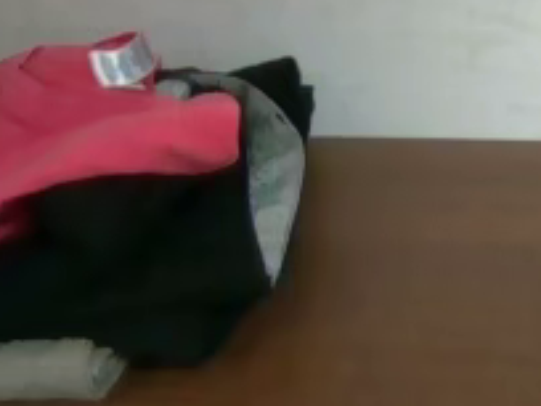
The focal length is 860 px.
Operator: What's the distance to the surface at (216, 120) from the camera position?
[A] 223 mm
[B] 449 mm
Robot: B
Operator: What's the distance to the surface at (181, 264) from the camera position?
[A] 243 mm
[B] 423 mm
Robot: B
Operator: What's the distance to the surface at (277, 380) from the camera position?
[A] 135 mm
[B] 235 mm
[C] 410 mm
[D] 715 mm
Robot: C
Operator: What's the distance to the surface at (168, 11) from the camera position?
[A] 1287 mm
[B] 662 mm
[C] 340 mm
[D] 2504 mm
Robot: B
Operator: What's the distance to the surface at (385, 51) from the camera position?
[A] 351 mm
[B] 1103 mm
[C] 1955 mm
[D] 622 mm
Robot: D
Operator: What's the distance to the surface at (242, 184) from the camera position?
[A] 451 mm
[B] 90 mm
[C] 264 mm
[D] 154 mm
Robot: A
